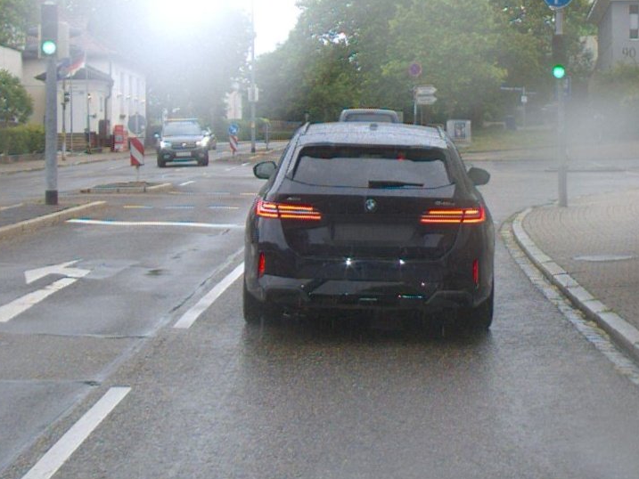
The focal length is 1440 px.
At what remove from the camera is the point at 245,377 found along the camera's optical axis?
9.09 metres

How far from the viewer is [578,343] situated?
33.4 feet

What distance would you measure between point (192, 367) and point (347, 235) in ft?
4.89

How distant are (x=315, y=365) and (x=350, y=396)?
982 millimetres

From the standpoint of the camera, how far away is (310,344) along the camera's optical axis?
998 cm

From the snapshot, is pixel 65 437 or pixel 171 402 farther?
pixel 171 402

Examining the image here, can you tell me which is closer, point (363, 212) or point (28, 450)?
point (28, 450)

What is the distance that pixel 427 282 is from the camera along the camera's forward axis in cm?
990

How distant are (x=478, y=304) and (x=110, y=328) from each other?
2.76 meters

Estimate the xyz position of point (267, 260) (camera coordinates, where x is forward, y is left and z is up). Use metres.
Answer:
(10.00, 0.35, -0.13)

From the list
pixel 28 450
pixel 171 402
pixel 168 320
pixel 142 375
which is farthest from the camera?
pixel 168 320

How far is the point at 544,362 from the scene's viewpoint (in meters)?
9.65

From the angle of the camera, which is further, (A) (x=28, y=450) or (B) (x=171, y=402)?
(B) (x=171, y=402)

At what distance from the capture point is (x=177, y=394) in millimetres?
8322

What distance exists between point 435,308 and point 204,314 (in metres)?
1.99

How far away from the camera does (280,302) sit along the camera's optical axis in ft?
32.5

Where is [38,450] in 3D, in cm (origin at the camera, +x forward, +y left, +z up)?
(683, 129, -92)

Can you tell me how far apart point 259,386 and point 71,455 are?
2034mm

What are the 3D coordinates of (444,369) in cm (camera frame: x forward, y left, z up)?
(978, -84, -83)

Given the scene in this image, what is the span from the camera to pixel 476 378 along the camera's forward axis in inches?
378

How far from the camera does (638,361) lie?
965cm

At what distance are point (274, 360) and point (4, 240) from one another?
8.86m

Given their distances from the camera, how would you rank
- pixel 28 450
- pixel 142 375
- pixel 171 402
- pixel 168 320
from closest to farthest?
pixel 28 450 → pixel 171 402 → pixel 142 375 → pixel 168 320
